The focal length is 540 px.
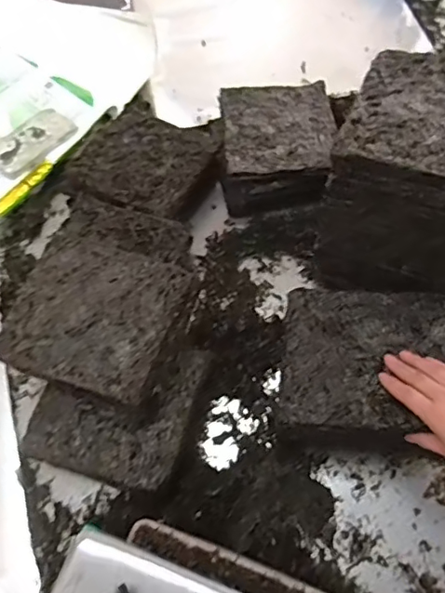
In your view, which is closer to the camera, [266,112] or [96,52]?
[266,112]

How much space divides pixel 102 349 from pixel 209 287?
238 millimetres

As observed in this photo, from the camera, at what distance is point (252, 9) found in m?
1.145

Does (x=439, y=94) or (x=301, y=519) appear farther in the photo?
(x=301, y=519)

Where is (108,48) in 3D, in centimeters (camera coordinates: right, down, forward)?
(-21.8, -47.4, 102.0)

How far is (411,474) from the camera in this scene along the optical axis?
684 millimetres

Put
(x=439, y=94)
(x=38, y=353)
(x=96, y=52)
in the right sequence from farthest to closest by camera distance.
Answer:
(x=96, y=52) > (x=38, y=353) > (x=439, y=94)

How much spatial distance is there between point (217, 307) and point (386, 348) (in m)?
0.266

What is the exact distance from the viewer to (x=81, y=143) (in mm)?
954

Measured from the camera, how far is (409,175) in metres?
0.551

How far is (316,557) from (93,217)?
56.1 centimetres

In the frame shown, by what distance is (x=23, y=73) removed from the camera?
1025 mm

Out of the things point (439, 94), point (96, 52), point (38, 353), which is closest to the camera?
point (439, 94)

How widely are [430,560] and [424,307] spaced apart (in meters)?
0.299

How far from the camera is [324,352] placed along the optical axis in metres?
0.645

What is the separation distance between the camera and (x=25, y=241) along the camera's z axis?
0.891 metres

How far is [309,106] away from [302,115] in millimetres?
26

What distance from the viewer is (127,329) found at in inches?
25.53

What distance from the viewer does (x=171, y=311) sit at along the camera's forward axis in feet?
2.158

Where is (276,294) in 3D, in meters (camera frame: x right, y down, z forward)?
(0.082, -0.004, 0.819)

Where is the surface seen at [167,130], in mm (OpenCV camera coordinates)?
(-93, -280, 902)

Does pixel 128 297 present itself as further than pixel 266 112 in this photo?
No

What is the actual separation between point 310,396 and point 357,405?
0.173 feet
